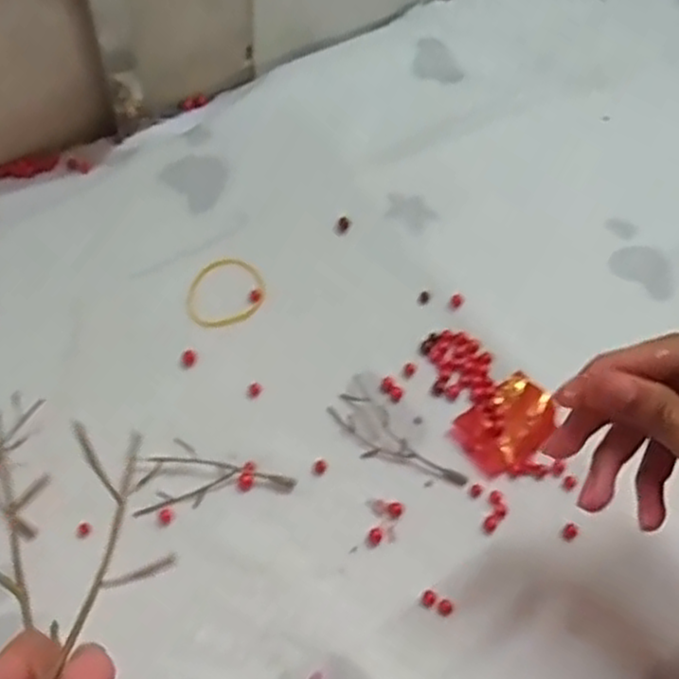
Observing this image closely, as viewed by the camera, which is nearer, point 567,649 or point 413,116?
point 567,649

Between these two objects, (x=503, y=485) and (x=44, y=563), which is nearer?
(x=44, y=563)

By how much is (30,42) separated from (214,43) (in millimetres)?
144

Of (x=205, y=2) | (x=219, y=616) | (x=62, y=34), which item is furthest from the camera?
(x=205, y=2)

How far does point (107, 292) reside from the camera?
1.531 feet

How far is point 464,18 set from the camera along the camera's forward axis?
2.013ft

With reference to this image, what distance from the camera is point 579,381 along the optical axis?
285 millimetres

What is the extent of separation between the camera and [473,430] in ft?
1.366

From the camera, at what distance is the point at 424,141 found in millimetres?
555

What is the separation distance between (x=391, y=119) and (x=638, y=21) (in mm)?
276

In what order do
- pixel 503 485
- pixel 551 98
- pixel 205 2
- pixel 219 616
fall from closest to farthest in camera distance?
pixel 219 616 < pixel 503 485 < pixel 205 2 < pixel 551 98

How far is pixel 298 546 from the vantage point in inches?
14.82

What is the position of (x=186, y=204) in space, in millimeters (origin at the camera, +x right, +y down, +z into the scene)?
(-101, -89, 493)

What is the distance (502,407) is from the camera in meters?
0.430

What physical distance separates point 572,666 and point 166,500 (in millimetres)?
213

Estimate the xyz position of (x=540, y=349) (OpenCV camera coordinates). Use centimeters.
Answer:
(15.4, 0.8, 58.1)

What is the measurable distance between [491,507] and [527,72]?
38.0 cm

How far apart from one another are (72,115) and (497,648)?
0.410 m

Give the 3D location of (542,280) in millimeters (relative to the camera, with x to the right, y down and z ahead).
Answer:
(144, -42, 538)

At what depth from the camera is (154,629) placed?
0.348 m

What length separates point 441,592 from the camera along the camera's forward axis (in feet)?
1.213

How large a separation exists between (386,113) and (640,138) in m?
0.207

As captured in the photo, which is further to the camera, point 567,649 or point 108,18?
point 108,18
